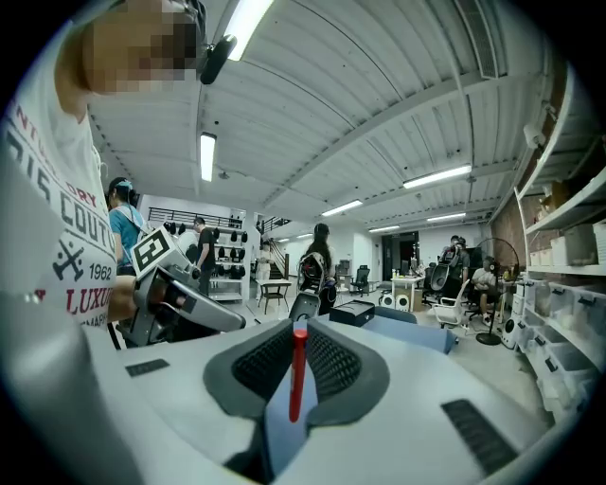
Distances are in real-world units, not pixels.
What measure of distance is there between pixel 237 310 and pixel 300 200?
3.062m

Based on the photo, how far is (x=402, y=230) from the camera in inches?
185.00

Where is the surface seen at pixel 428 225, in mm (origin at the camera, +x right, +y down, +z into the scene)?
(4522, -699, 4160)

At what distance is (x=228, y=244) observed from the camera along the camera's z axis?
121.18 inches

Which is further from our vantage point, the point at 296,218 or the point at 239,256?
the point at 296,218

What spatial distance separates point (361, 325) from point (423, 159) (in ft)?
9.387

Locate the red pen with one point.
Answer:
[297,374]

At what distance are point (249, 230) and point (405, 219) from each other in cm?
510.9

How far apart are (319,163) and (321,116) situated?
75.0 centimetres

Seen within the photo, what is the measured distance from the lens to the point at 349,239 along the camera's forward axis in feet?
15.597

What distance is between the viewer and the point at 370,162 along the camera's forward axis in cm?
216.8

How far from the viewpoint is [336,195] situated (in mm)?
3473

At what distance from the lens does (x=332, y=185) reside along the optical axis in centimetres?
300.5

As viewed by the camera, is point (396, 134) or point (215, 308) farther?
point (396, 134)

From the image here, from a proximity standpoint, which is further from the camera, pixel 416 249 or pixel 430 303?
pixel 416 249

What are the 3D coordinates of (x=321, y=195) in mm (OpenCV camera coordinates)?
(472, -1266, 3511)

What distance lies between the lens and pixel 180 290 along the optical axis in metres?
0.145

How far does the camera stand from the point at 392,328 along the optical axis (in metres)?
0.546
